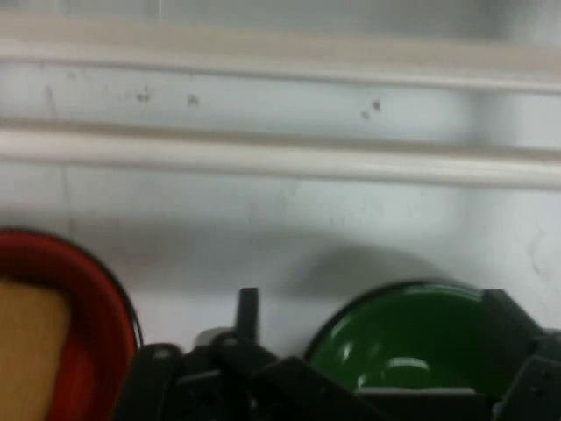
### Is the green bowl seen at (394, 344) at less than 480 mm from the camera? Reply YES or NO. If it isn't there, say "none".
YES

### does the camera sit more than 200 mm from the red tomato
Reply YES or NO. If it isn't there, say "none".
none

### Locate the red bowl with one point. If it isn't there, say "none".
(99, 316)

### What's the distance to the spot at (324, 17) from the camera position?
372 mm

